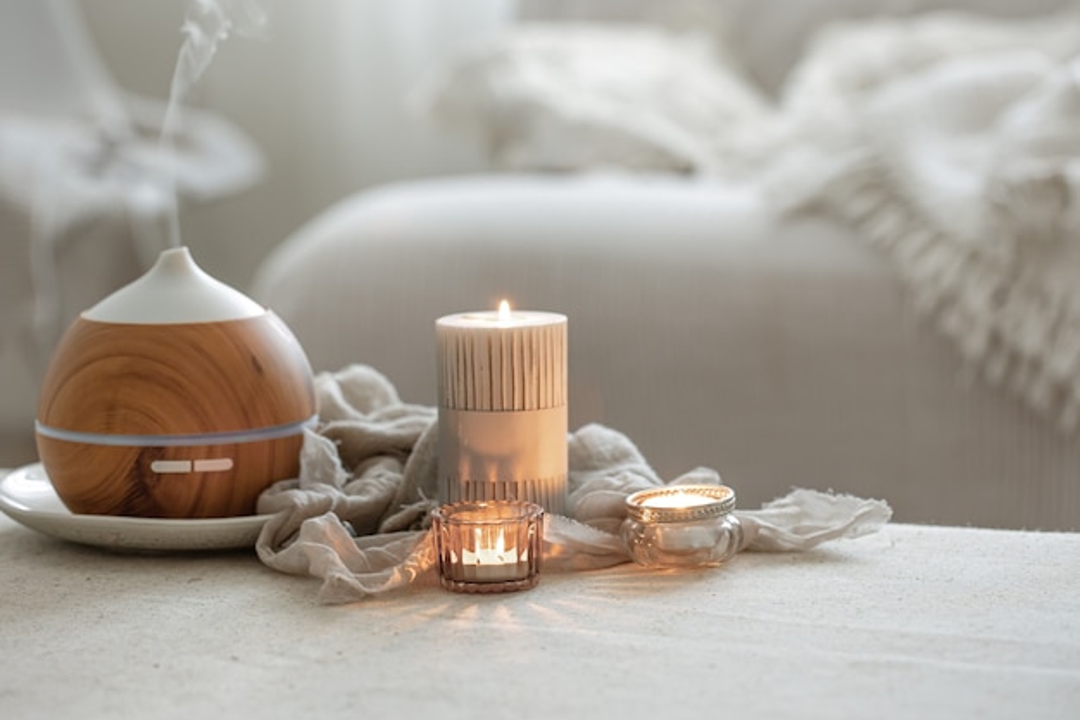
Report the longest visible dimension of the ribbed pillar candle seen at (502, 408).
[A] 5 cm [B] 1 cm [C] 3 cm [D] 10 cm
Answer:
D
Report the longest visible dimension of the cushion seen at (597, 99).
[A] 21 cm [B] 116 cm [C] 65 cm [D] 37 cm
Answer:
D
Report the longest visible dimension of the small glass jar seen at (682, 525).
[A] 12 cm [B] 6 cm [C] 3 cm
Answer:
B
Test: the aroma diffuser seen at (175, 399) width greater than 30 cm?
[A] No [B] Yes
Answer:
A
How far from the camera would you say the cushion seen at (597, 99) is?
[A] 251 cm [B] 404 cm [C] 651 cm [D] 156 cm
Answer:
A
